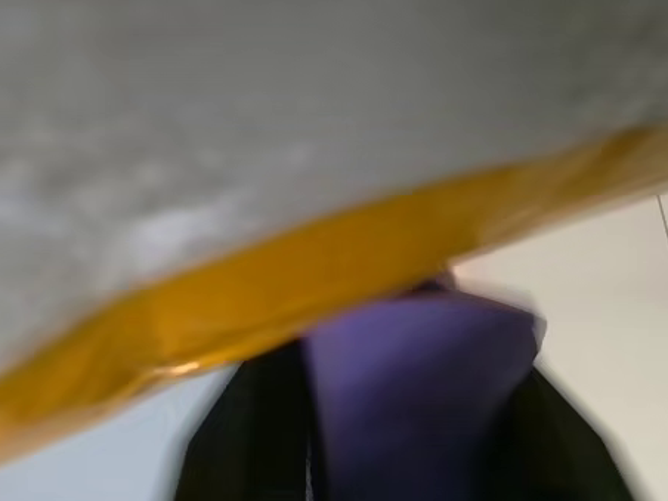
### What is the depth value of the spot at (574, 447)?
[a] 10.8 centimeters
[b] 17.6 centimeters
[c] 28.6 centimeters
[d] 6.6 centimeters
d

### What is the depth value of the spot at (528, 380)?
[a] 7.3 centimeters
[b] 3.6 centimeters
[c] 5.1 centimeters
a

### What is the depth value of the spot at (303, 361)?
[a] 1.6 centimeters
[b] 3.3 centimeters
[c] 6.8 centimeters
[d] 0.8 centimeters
c

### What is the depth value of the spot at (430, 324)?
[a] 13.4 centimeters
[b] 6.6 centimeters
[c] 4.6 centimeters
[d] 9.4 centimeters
b

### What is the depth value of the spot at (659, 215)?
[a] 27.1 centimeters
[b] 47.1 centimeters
a

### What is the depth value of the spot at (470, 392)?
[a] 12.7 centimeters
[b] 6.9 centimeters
b

